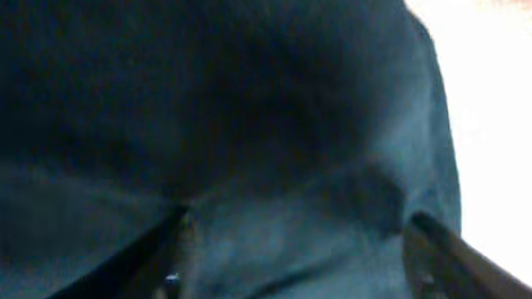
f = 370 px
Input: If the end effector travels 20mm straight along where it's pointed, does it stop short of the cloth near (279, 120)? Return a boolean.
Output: false
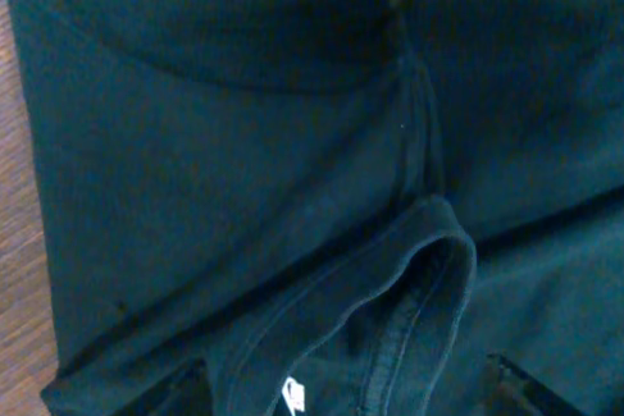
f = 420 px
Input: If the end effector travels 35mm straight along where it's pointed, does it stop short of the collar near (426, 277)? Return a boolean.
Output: true
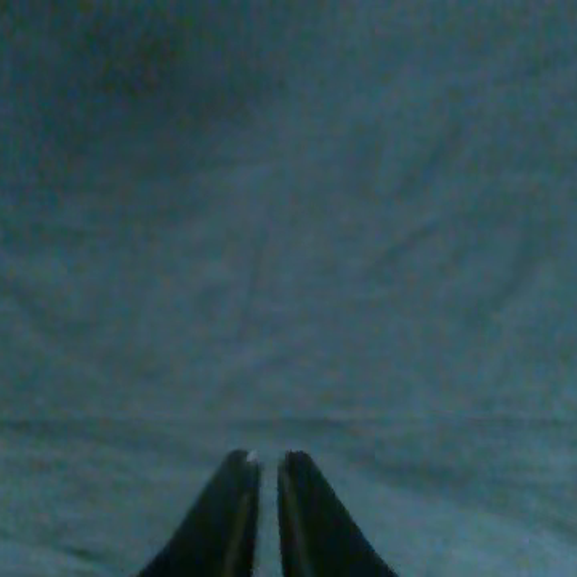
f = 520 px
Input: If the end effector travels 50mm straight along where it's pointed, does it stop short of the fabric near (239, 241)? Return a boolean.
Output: true
